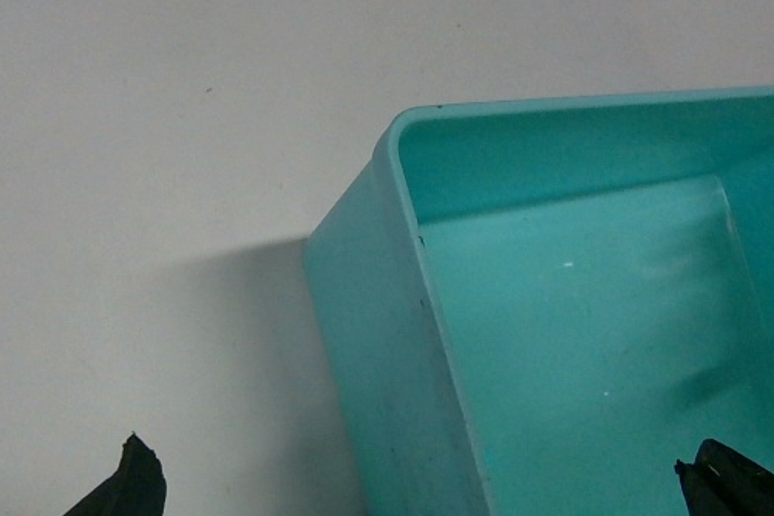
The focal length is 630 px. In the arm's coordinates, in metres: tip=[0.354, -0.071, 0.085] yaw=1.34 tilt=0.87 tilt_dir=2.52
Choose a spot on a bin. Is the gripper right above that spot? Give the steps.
Bin: at (399, 349)
Spot straight below the gripper: (239, 487)
Offset right in the picture: about 0.033 m
Offset up in the picture: about 0.039 m
Picture right, in the arm's axes = (cos(yaw), sin(yaw)) = (cos(1.34), sin(1.34)) = (0.229, 0.973)
Picture up, in the arm's axes = (-sin(yaw), cos(yaw)) = (-0.973, 0.229)
Move = offset right * picture right + offset up * picture up = 0.033 * (0.229, 0.973) + 0.039 * (-0.973, 0.229) = (-0.030, 0.041) m
Goal = tip + move = (0.354, -0.071) + (-0.030, 0.041) = (0.324, -0.030) m
Length of the move = sqrt((-0.030)^2 + 0.041^2) = 0.051 m
Lined up (within 0.02 m)? 0.051 >= 0.02, so no
